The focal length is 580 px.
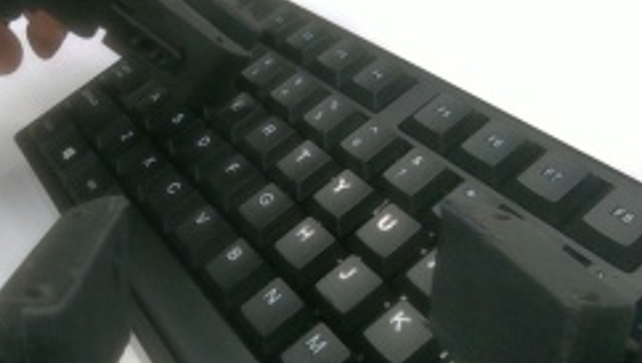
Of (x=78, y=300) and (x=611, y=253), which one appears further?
(x=611, y=253)

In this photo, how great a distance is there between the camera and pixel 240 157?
19.2 centimetres

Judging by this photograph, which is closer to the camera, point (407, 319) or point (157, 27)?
point (407, 319)

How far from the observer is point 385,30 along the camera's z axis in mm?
253

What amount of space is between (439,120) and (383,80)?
2.7 cm

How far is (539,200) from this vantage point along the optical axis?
0.527 ft

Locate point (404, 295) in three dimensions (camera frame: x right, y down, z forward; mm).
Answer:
(21, 30, 155)

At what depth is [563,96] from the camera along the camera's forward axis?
0.695ft

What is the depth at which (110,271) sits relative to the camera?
84 mm

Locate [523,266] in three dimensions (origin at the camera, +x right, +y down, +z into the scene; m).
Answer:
(0.026, 0.011, 0.079)

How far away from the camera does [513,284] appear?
80 mm

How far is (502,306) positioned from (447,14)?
0.631 ft

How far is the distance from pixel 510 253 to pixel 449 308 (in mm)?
20

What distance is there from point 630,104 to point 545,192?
0.067m

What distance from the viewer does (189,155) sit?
198 millimetres

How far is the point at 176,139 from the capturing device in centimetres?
20.5

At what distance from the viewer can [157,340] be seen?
0.160 meters

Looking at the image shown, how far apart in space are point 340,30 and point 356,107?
1.69 inches

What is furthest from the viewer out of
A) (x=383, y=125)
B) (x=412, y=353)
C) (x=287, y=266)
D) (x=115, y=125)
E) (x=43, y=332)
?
(x=115, y=125)

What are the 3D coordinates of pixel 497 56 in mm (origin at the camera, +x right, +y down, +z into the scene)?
(65, -47, 230)

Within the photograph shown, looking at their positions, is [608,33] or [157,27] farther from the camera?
[608,33]

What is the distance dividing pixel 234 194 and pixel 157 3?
62 millimetres

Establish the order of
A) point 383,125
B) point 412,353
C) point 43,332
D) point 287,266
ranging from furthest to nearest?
point 383,125, point 287,266, point 412,353, point 43,332
